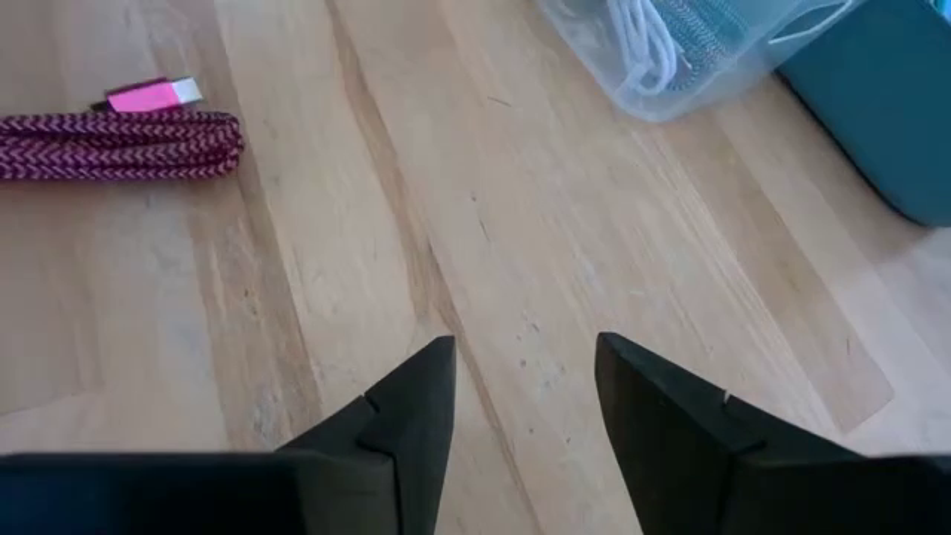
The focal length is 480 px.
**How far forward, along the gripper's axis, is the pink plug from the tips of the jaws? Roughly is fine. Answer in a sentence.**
Ignoring sideways offset, the pink plug is ahead of the fingertips along the approach axis by 6 cm.

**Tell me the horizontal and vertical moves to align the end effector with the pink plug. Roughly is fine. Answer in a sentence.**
To face the pink plug head-on, the hand should translate 11 cm left and 5 cm up.

